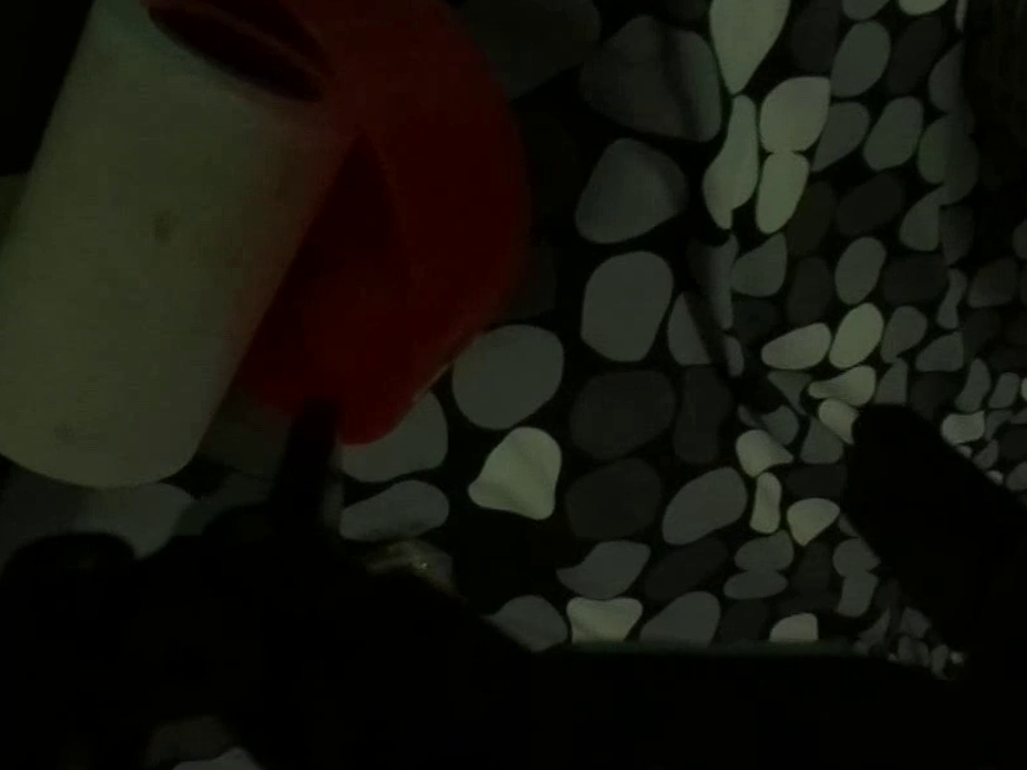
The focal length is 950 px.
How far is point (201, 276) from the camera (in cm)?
19.5
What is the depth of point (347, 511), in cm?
31.1
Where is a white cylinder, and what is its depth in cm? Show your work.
Position in the image: (186, 160)
Endpoints: (22, 198), (261, 317)
Span in pixels = sqrt((261 - 22)^2 + (317 - 198)^2) = 267 px
True span ≈ 5.5 cm
Distance from the camera = focal length * true span / span in pixels = 950 * 5.5 / 267 = 19.6 cm
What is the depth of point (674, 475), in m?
0.378
